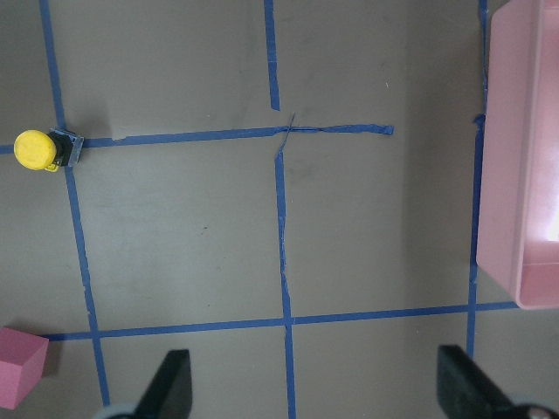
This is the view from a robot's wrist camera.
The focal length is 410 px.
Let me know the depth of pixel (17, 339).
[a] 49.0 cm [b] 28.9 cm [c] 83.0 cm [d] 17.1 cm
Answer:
[a]
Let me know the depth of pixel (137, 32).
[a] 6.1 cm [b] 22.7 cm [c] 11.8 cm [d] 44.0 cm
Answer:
[d]
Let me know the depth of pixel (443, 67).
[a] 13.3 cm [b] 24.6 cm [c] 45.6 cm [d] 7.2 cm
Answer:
[c]
